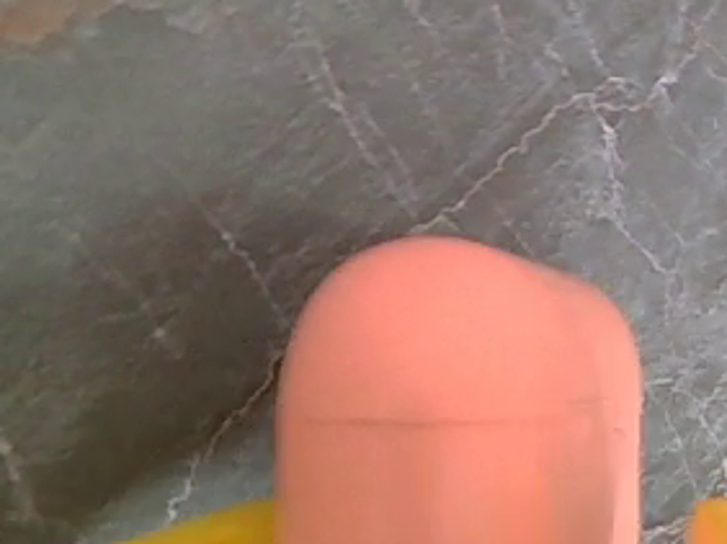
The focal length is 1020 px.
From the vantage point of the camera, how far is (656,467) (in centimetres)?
14.3

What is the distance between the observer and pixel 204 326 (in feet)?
0.355

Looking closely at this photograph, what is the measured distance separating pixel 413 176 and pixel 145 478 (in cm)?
4.3

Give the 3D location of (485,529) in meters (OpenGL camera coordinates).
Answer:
(0.008, -0.017, -0.068)

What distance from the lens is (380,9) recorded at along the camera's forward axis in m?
0.112

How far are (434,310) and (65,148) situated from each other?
0.143 feet

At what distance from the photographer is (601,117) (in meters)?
0.130

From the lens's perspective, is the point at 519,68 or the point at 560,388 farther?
the point at 519,68

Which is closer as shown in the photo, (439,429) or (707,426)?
(439,429)

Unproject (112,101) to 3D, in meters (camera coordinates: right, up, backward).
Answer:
(-0.024, 0.017, -0.100)

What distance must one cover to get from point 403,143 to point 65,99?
37 millimetres

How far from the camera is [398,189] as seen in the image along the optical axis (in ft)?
0.383

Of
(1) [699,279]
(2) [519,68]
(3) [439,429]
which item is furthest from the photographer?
(1) [699,279]

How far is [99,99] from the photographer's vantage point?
0.326 feet

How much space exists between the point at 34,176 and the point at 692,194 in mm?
88

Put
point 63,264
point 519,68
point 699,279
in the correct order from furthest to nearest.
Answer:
1. point 699,279
2. point 519,68
3. point 63,264

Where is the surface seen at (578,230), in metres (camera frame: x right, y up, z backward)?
(0.028, 0.005, -0.131)

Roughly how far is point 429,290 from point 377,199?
4.1 cm

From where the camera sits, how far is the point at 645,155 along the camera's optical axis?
0.135 metres

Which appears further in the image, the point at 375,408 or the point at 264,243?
the point at 264,243

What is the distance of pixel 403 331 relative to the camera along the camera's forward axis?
73 millimetres

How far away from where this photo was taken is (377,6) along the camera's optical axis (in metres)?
0.112
